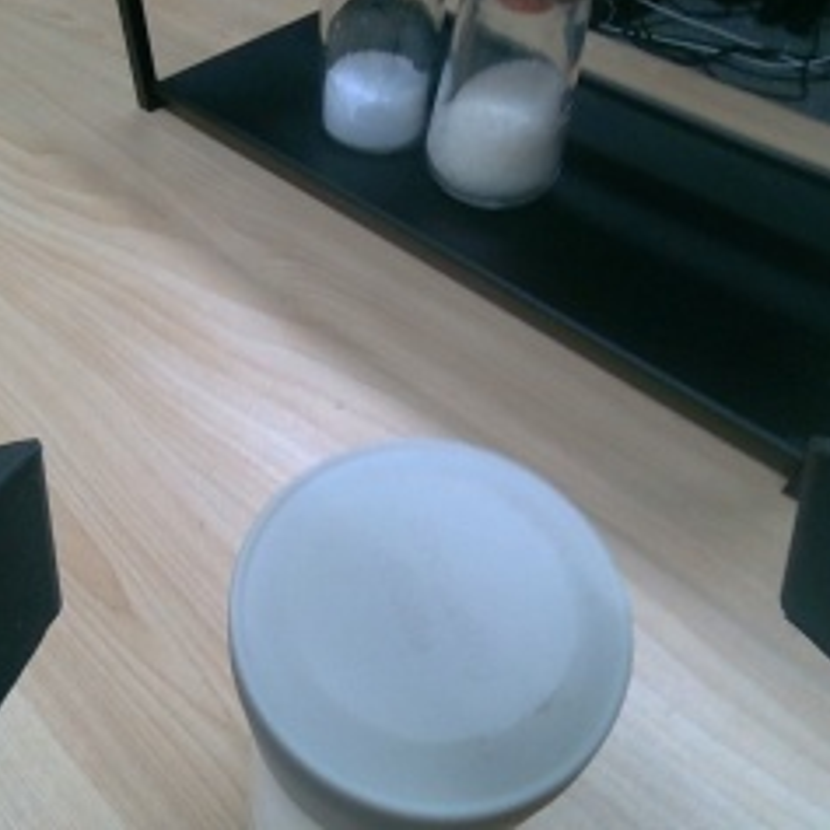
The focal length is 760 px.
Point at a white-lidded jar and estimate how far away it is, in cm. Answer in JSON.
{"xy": [432, 611], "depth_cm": 11.7}
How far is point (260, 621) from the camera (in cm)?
11.6
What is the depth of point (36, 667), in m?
0.24
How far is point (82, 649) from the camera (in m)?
0.25
